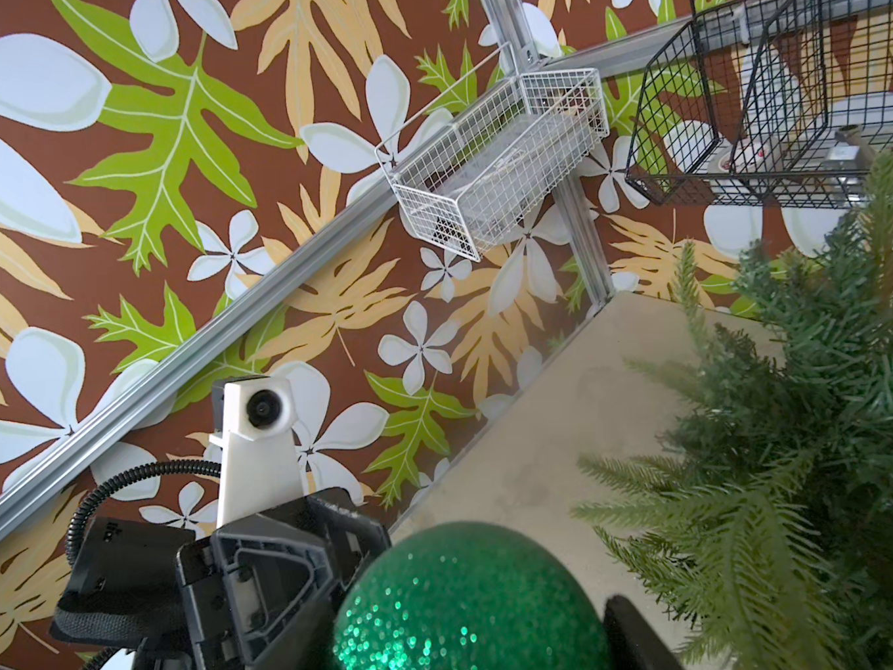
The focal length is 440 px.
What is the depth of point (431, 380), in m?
0.765
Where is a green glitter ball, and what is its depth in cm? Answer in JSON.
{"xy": [466, 667], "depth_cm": 6.8}
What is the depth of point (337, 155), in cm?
58.1
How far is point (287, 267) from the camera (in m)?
0.564
